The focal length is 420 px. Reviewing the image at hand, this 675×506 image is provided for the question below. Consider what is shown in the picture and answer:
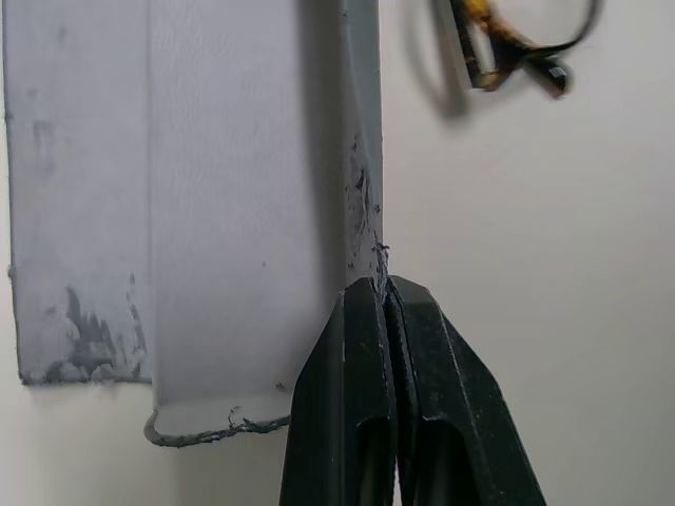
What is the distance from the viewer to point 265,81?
0.403 ft

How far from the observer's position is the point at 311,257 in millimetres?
119

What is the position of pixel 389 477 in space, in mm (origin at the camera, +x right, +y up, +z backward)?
(8, -33, -62)

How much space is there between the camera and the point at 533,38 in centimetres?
12.0

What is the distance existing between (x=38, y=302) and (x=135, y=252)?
0.123ft

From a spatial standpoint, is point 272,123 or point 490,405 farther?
point 272,123

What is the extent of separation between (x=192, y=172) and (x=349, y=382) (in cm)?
8.8

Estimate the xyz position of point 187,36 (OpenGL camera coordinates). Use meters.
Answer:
(-0.047, 0.068, -0.129)

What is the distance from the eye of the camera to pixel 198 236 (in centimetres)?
12.2

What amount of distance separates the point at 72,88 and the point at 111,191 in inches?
1.40

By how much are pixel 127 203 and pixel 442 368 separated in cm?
10.6

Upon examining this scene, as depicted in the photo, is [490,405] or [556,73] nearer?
[490,405]

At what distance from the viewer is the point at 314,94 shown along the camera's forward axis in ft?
0.40

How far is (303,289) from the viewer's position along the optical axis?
119 mm

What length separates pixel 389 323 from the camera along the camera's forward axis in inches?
3.02

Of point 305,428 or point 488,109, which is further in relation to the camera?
point 488,109

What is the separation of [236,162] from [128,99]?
0.136 feet

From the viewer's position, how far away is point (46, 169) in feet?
0.42

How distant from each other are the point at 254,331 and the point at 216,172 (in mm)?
48

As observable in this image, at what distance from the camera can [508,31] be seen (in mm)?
121

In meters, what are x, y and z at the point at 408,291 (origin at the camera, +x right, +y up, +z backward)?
(0.014, -0.007, -0.080)
